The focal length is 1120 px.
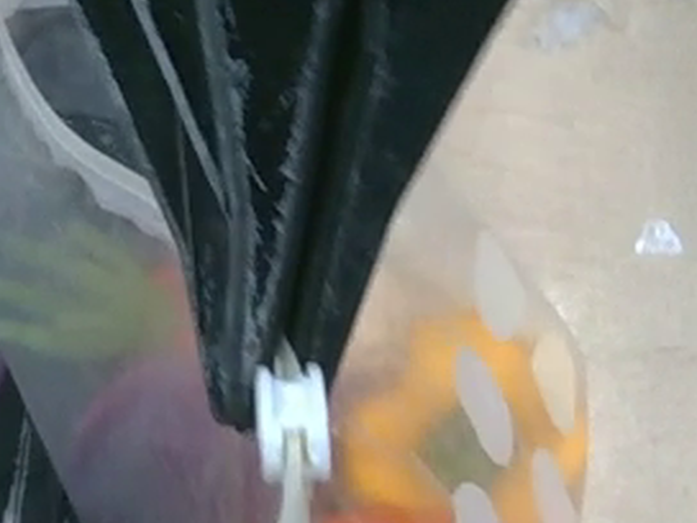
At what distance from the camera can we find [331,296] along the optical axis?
15.3 centimetres

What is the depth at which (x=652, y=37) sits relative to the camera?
50.1cm

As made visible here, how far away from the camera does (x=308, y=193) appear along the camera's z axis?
14.7 centimetres

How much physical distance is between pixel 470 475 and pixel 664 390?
206 millimetres

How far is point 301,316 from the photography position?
156mm

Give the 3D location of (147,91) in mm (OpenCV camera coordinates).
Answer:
(-30, -25, 167)

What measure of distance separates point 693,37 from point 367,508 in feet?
1.138

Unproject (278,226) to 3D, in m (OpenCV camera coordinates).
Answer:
(-0.010, -0.004, 0.146)

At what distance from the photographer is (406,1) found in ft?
0.434

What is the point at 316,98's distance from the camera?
0.456ft

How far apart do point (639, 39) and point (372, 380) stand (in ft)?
1.034

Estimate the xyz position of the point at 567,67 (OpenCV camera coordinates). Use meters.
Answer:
(0.091, -0.081, 0.498)

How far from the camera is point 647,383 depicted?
434 mm

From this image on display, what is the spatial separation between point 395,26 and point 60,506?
33.9cm

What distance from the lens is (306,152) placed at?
142mm

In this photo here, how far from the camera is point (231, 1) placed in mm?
126
